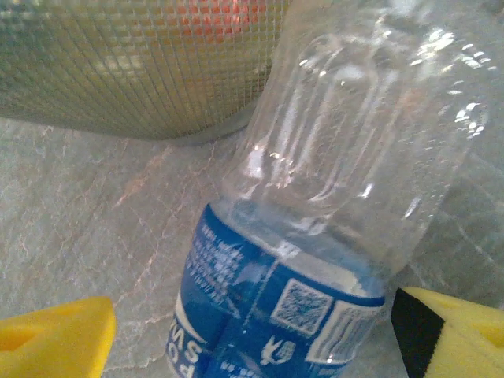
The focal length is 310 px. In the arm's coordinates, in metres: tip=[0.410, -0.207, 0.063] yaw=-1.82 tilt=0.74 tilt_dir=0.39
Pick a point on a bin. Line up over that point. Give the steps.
Bin: pixel (134, 63)
Where the gripper would land: (252, 304)
Error right in the image ≈ -0.021 m
Error up in the image ≈ 0.071 m
Image right, in the arm's axes = (cos(yaw), sin(yaw)) = (cos(-1.82), sin(-1.82)) = (-0.247, -0.969)
Image up, in the arm's axes = (-sin(yaw), cos(yaw)) = (0.969, -0.247)
Move = error right * image right + error up * image up = -0.021 * (-0.247, -0.969) + 0.071 * (0.969, -0.247) = (0.074, 0.003) m
Goal = tip + move = (0.410, -0.207) + (0.074, 0.003) = (0.484, -0.204) m
Distance to move = sqrt(0.074^2 + 0.003^2) = 0.074 m
Lined up to begin with (within 0.02 m)? 0.074 >= 0.02, so no
